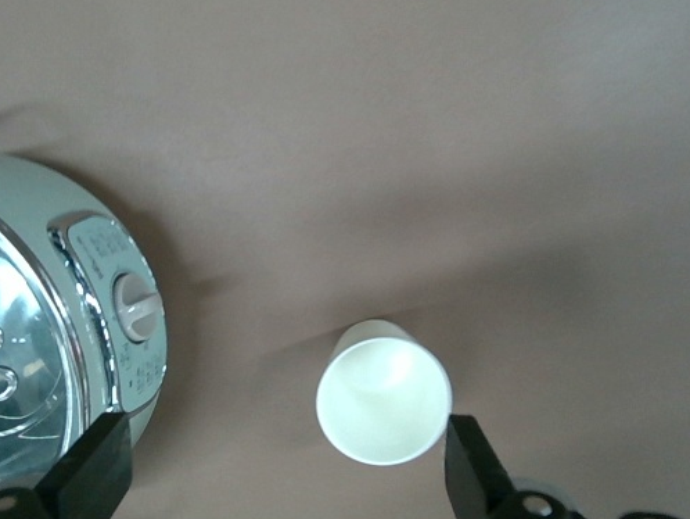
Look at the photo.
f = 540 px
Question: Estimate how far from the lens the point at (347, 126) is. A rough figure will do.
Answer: 37 centimeters

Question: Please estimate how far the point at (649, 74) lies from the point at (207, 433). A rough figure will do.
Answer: 40 centimeters

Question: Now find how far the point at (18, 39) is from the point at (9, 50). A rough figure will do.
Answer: 1 centimeter

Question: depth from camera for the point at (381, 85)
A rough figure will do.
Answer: 37 centimeters

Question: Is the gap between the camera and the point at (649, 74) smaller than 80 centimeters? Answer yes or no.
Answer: yes

